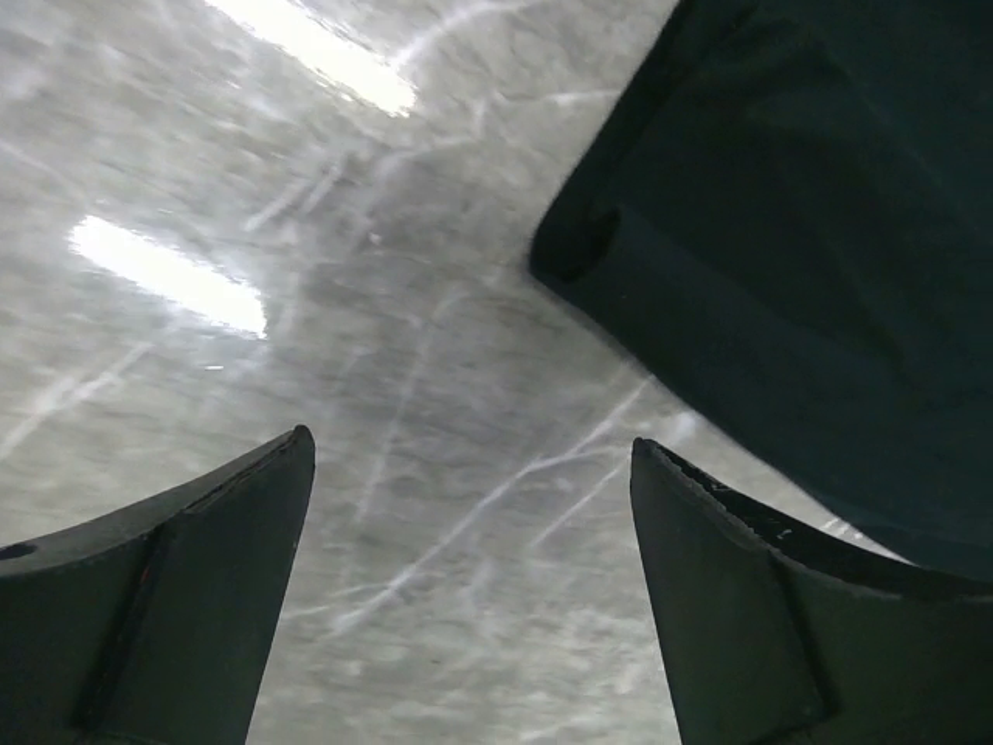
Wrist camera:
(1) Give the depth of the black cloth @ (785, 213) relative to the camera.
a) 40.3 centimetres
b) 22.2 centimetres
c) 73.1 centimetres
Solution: b
